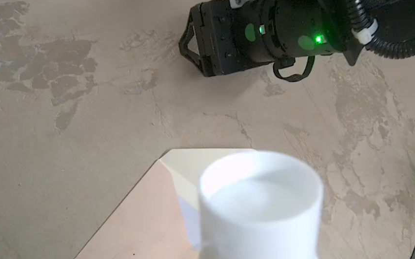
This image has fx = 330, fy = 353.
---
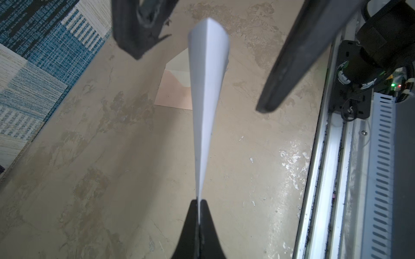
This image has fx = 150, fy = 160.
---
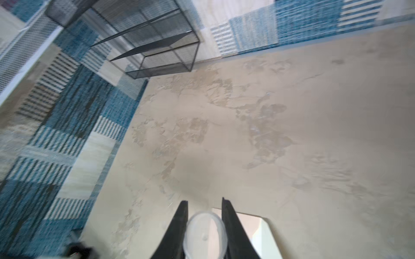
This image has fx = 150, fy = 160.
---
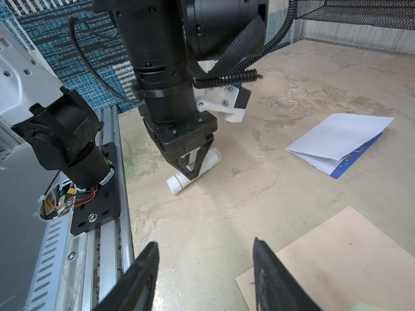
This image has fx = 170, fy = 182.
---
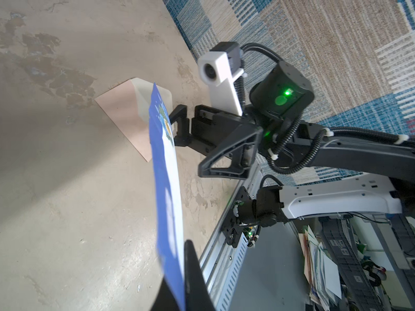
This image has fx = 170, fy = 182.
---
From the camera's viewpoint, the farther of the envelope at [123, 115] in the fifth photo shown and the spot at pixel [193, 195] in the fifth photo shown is the spot at pixel [193, 195] in the fifth photo shown.
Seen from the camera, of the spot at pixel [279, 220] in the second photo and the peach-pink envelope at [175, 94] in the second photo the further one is the peach-pink envelope at [175, 94] in the second photo.
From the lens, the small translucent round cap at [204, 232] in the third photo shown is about 7cm away.
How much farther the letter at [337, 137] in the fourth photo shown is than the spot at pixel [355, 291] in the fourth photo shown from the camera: 11cm.
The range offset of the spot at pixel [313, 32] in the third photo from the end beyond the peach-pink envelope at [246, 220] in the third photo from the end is 10cm.
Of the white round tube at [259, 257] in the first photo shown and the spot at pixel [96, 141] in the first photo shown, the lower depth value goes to the white round tube at [259, 257] in the first photo shown.
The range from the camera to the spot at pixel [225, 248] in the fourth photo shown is 21cm.
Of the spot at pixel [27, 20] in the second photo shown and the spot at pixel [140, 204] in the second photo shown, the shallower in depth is the spot at pixel [140, 204] in the second photo shown.
